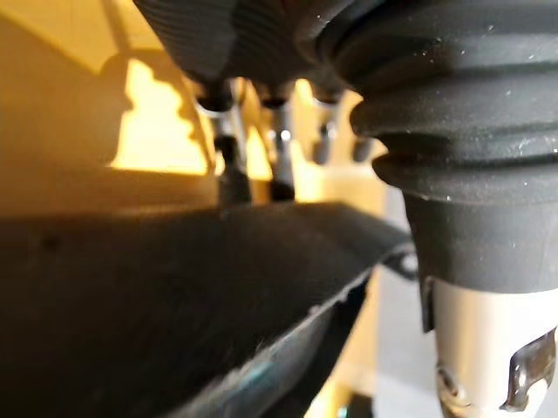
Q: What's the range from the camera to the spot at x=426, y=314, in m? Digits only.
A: 0.073
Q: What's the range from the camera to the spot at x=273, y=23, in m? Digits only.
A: 0.069
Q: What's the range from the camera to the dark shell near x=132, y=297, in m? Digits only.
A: 0.064
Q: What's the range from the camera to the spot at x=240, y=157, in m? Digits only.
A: 0.147
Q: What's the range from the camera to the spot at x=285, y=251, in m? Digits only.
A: 0.100
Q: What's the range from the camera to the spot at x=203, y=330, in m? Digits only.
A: 0.064
